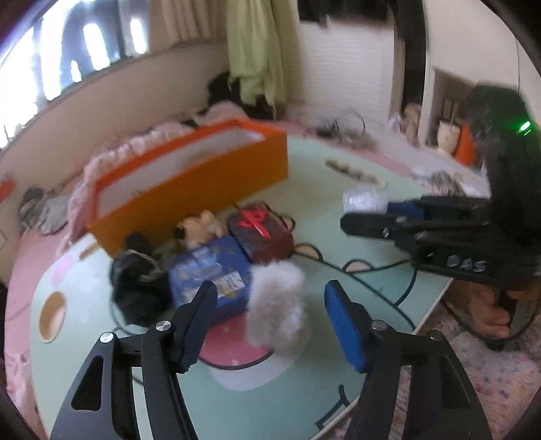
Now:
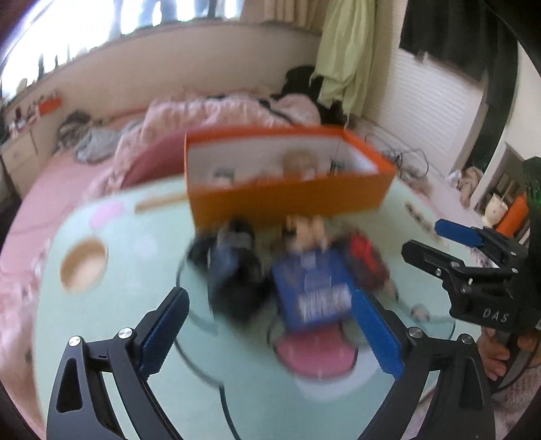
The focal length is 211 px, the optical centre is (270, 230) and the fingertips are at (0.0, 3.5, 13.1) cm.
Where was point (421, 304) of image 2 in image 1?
[357, 259]
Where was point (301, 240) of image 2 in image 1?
[195, 237]
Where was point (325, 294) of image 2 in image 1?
[217, 282]
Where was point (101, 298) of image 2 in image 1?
[67, 336]
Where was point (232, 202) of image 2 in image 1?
[127, 222]
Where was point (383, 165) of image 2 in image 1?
[269, 131]
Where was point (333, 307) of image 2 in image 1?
[229, 293]
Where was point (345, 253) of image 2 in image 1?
[235, 234]
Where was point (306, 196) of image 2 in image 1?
[199, 193]
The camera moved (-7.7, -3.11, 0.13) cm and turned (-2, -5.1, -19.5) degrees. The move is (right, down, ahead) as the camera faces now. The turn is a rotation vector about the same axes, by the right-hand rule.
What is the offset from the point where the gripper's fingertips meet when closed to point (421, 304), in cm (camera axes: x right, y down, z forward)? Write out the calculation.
Same point in image 1: (357, 259)
Lens distortion: too large to triangulate
Depth ≈ 16.6 cm
Right of the camera ≈ 15.7 cm
Down from the camera ≈ 7.6 cm
From the fingertips = (right, down, depth) − fingertips = (15.7, 7.6, 16.6) − (0.0, 3.5, 13.1) = (15.7, 4.1, 3.5) cm
Would the fingertips close on that exact spot? no
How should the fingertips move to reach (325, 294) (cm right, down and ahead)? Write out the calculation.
Same point in image 1: (217, 282)
Lens distortion: small
Without the rotation = (217, 282) rotated by (2, 5.1, 19.5) degrees = (224, 256)
Shift in x = 224 − 325 = -101 px
Pixels from centre = 224 − 270 = -46 px
Depth = (focal length × move right − pixels from centre × move ahead) ÷ shift = (211 × (-7.7) − (-46) × 0.13) ÷ (-101) = (-1624.7 − (-5.98)) ÷ (-101) = -1618.72 ÷ (-101) = 16.0 cm
Right of the camera ≈ 4.4 cm
Down from the camera ≈ 5.1 cm
From the fingertips = (right, down, depth) − fingertips = (4.4, 5.1, 16.0) − (0.0, 3.5, 13.1) = (4.4, 1.6, 2.9) cm
Would the fingertips close on that exact spot? no
